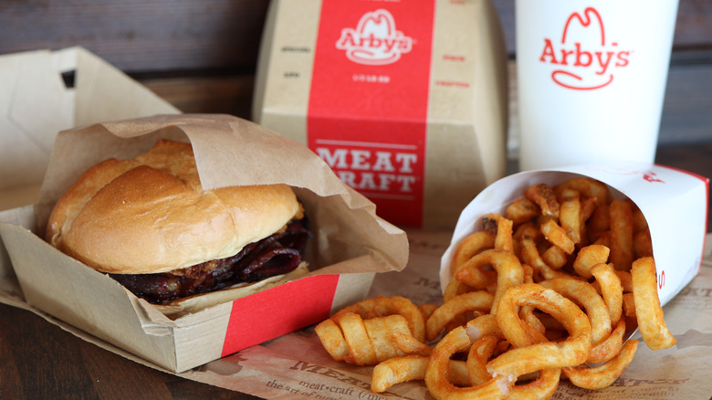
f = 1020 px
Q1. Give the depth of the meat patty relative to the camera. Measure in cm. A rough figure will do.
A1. 43 cm

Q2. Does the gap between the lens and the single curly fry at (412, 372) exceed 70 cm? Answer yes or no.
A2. no

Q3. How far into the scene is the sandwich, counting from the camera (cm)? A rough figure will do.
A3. 41 cm

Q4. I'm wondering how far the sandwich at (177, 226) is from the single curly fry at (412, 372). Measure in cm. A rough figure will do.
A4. 11 cm

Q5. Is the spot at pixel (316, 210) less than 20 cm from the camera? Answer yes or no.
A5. no

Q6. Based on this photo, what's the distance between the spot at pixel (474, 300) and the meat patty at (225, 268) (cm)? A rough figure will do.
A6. 10 cm

